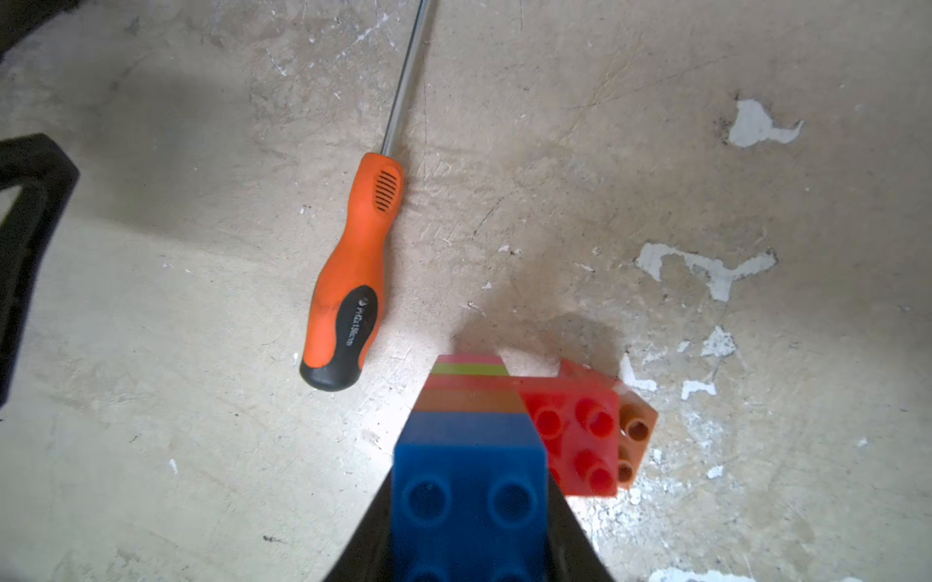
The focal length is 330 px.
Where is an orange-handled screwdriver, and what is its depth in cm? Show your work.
Location: (352, 282)
Edge pixels: (328, 390), (407, 48)
Size in pixels = sqrt((407 - 328)**2 + (390 - 48)**2) = 351 px
Actual size ~ 16.8 cm
Depth = focal length * actual size / size in pixels = 330 * 16.8 / 351 = 15.8 cm
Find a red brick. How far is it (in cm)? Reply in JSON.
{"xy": [574, 437], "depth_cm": 10.9}
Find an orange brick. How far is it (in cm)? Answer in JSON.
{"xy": [636, 437], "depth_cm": 12.5}
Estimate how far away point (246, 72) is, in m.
0.185
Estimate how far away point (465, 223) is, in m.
0.172
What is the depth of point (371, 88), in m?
0.176
